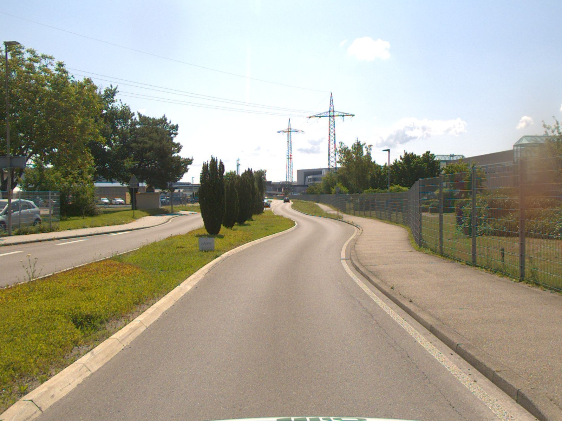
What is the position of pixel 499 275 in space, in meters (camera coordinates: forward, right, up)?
(10.66, 4.14, -1.17)

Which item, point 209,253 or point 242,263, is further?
point 209,253

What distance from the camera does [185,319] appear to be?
303 inches

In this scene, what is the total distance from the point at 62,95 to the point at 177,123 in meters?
29.9

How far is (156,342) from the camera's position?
6.33 m

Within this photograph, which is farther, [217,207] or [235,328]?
[217,207]

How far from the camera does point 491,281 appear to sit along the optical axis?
9865 millimetres

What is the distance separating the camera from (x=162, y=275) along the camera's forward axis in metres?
12.0

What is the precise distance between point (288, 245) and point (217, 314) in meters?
13.3

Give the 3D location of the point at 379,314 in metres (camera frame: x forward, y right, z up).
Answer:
(7.90, 1.38, -1.39)

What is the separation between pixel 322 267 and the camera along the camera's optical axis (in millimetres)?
14078

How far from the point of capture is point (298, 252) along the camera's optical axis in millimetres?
18201

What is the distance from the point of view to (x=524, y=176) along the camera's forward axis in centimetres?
1017

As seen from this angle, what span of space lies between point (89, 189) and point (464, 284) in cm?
4280

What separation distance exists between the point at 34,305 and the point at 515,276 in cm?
799

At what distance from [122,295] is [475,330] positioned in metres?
4.89

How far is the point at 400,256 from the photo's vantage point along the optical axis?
14963 mm

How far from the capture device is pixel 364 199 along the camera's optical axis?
52654 millimetres

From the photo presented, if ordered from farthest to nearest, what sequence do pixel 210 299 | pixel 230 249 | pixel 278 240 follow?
pixel 278 240 → pixel 230 249 → pixel 210 299

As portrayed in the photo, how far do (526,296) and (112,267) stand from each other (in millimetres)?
8078

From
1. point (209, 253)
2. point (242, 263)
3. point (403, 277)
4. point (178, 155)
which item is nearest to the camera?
point (403, 277)

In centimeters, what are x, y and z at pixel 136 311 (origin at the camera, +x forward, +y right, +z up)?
(786, -199, -133)

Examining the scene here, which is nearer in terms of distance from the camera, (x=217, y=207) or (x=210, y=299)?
(x=210, y=299)
